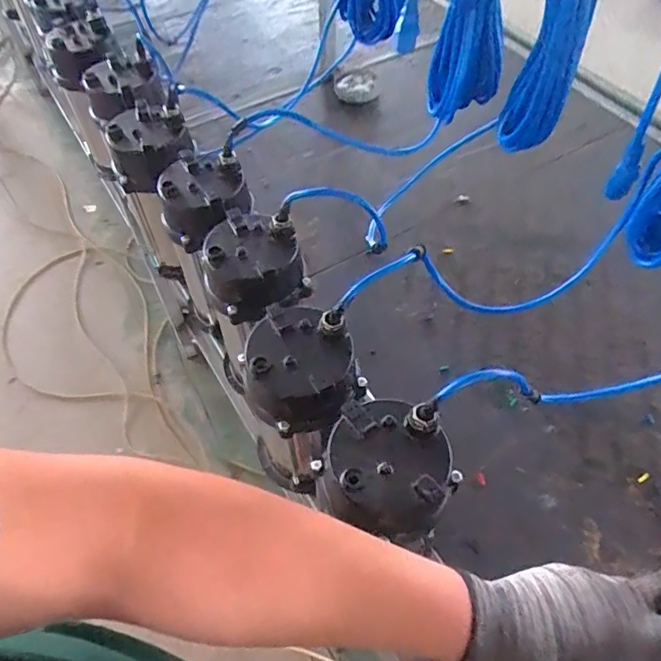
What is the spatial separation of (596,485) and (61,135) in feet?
7.94

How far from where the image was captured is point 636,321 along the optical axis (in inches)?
33.51

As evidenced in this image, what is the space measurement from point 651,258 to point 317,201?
2.111ft

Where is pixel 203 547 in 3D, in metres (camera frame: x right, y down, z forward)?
(-0.073, 0.125, 0.300)

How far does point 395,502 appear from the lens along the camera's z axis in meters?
0.46

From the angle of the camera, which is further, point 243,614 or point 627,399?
point 627,399

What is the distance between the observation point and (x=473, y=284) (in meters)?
0.91

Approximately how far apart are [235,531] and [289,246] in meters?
0.38

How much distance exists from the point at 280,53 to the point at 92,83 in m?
0.74

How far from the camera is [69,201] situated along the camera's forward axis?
2.13 m

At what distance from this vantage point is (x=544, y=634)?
13.62 inches

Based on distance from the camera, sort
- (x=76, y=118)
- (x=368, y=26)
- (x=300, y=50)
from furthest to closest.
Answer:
(x=300, y=50) > (x=76, y=118) > (x=368, y=26)

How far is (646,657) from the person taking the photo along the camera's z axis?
1.091 feet

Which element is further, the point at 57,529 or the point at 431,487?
the point at 431,487

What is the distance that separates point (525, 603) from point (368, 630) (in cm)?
11.6

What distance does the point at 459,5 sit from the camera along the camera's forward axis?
57.4 centimetres

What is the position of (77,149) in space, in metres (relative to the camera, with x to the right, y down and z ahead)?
(-1.063, -0.761, 2.221)

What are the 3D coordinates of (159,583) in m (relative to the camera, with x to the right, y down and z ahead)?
(-0.096, 0.142, 0.293)

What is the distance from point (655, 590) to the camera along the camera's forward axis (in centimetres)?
36.0

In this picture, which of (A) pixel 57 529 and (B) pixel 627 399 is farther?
(B) pixel 627 399

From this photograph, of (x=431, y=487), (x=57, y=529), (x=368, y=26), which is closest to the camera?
(x=57, y=529)

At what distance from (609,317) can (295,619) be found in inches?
29.40

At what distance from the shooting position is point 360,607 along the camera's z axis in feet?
1.09
